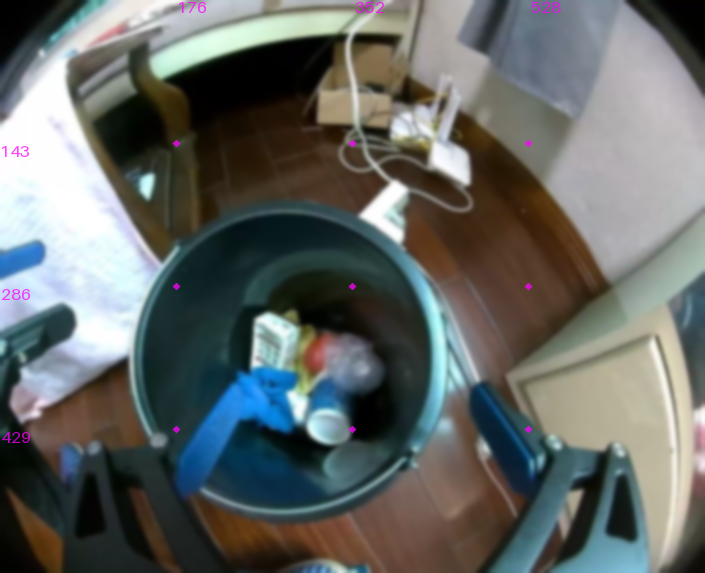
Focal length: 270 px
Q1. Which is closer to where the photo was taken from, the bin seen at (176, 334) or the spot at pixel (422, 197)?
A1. bin seen at (176, 334)

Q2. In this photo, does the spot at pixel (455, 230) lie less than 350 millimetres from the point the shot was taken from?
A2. No.

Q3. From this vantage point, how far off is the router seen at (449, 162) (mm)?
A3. 549

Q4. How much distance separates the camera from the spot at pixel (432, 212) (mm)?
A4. 531

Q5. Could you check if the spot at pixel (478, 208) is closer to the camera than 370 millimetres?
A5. No.

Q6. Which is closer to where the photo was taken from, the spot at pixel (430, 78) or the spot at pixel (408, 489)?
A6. spot at pixel (408, 489)

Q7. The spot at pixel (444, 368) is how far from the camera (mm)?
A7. 169

